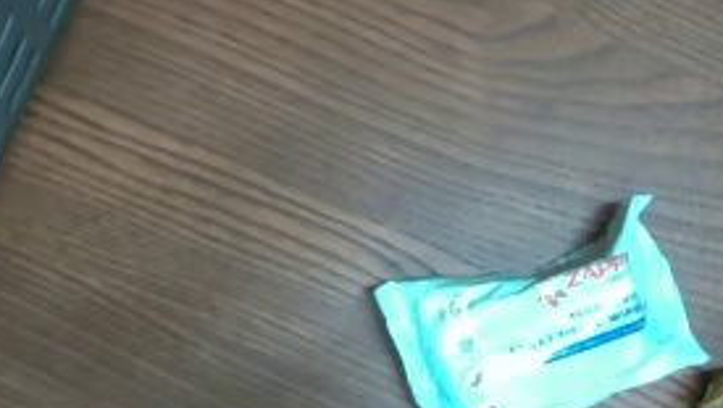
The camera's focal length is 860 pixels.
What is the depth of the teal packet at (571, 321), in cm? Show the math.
Actual size ≈ 12.3 cm
Edge pixels: (410, 383), (673, 283)
Size in the image = √((673 - 410)² + (383 - 283)²) = 281 px
Depth = focal length × actual size / size in the image = 860 × 12.3 / 281 = 37.6 cm
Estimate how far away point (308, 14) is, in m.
0.379
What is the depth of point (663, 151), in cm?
39.1
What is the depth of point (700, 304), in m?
0.389
